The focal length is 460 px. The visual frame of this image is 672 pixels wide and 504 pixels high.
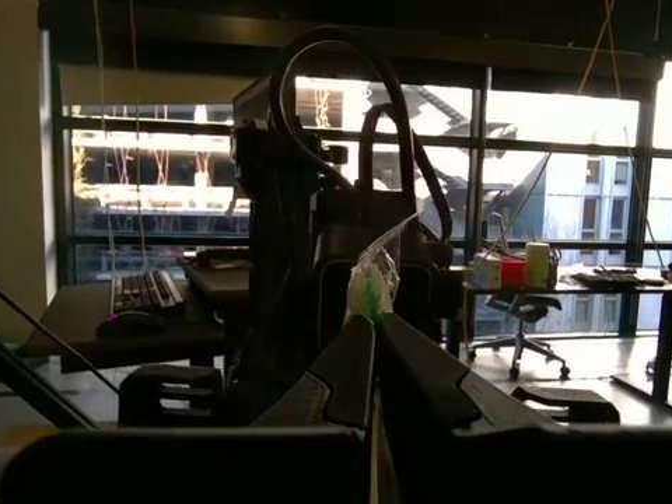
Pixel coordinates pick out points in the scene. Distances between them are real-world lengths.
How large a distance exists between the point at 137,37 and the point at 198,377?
323.9 cm

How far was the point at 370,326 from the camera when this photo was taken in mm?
96

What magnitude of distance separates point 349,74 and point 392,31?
42.7 centimetres

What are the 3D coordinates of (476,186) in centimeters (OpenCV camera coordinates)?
(110.7, -51.1, 355.6)

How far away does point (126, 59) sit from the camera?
2923 millimetres

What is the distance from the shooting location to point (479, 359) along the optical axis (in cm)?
342.0

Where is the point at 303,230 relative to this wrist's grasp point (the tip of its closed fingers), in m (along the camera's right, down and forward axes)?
(-0.029, -0.030, 0.135)

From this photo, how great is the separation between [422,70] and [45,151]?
262.6 centimetres

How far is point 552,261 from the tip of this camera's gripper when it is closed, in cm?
248.2

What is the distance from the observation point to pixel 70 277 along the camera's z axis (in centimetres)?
314.0

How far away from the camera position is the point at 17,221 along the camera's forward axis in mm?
2727

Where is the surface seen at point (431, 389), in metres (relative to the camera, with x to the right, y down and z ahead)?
(0.014, 0.021, 0.067)

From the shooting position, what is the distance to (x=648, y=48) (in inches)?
140.94

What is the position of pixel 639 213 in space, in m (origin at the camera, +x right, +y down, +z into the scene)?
(2.603, -0.330, 3.851)

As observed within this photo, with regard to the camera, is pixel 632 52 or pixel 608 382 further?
pixel 632 52

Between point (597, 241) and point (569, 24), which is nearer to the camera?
point (569, 24)

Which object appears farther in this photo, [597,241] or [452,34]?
[597,241]

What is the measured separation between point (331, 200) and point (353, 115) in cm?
337.1

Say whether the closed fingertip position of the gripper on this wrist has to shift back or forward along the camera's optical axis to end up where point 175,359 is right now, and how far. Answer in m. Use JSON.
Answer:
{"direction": "forward", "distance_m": 0.752}

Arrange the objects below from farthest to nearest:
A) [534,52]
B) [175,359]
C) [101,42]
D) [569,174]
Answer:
[569,174] > [534,52] > [101,42] > [175,359]

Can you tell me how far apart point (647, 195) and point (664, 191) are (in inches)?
6.91

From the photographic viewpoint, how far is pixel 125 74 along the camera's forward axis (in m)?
2.93

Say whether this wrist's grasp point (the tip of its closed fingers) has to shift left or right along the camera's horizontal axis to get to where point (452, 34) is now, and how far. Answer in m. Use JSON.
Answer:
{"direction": "right", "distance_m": 0.840}

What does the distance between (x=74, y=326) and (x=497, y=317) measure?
3.24 meters

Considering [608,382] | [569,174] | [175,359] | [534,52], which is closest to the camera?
[175,359]

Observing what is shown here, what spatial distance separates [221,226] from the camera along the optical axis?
3.25 m

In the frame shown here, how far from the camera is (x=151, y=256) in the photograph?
3193 millimetres
